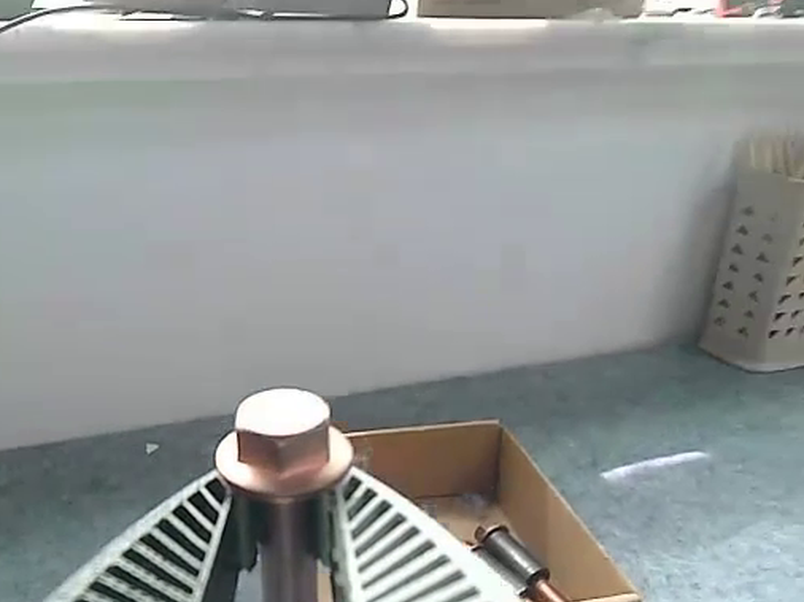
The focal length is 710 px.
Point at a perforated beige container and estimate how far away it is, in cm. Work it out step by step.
Position in the image: (761, 251)
Endpoints: (752, 169), (752, 370)
Apparent size = 370 - 169 = 201 px
True size: about 16.6 cm
Depth = focal length * true size / apparent size = 710 * 16.6 / 201 = 58.6 cm
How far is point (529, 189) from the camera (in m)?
0.541
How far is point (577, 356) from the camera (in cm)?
63.5
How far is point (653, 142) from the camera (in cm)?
55.3
